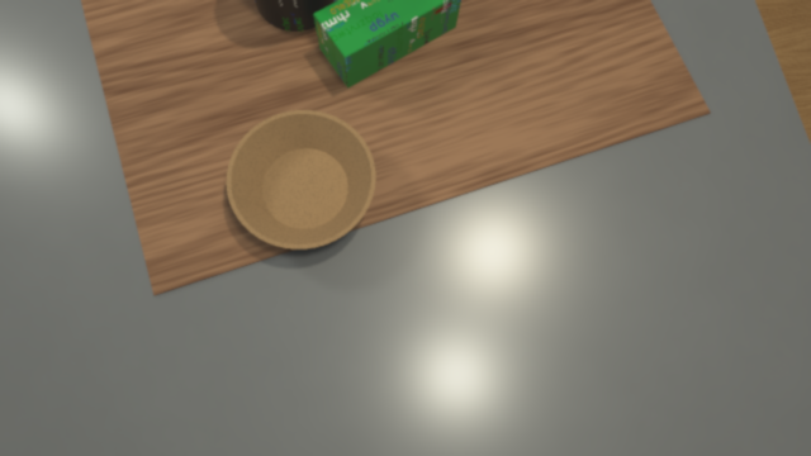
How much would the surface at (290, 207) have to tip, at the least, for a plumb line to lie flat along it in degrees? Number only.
90
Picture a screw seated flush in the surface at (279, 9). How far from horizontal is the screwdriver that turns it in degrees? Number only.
0
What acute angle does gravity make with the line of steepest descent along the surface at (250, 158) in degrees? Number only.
39
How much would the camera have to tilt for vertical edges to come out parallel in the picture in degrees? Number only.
74
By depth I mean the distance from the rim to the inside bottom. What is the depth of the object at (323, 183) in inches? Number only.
1
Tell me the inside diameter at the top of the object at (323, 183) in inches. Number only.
4
